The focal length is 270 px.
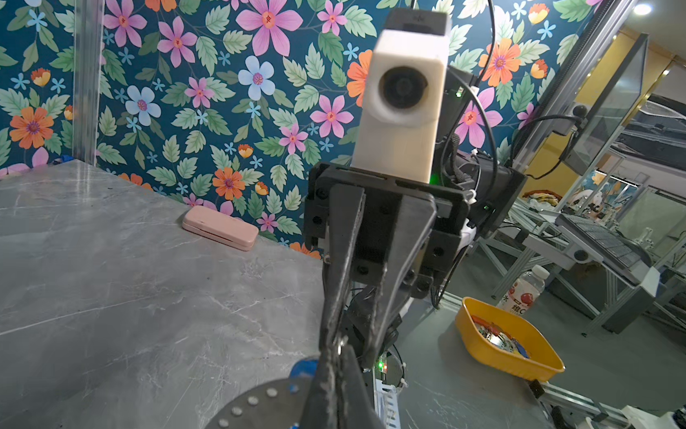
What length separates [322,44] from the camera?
59.7 cm

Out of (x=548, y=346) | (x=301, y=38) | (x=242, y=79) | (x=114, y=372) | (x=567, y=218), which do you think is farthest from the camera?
(x=548, y=346)

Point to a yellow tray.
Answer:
(507,345)

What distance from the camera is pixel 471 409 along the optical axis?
54.9 cm

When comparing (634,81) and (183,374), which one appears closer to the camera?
(183,374)

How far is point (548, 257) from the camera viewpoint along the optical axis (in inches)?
27.42

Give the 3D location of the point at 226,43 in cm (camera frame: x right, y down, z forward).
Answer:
(-26.5, -36.1, 60.6)

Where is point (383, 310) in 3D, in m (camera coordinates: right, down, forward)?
(0.018, 0.040, 0.123)

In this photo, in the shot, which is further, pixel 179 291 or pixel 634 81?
pixel 634 81

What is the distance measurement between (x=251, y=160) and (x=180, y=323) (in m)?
0.40

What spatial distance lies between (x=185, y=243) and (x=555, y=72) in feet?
2.90

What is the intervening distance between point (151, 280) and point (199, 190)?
0.32 meters

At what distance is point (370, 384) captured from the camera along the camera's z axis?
0.46 metres

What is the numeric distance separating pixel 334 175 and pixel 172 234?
559mm

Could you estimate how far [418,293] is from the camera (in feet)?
0.60

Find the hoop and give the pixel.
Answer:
[252, 408]

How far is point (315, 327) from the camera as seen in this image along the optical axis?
0.55 meters

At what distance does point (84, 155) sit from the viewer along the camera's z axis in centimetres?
69.6

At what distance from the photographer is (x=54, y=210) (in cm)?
51.7
